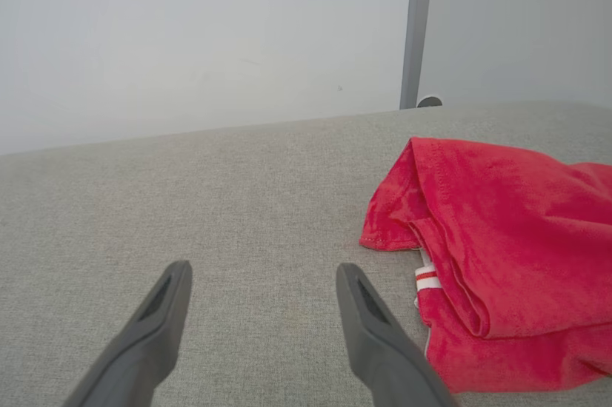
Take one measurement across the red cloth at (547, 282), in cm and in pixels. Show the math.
Physical span ~ 13.6 cm
Endpoints: (547, 155), (547, 389)
Span in the image = 389 - 155 = 234 px
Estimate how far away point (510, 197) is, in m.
0.223
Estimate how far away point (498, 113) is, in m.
0.413
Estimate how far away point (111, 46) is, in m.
0.614
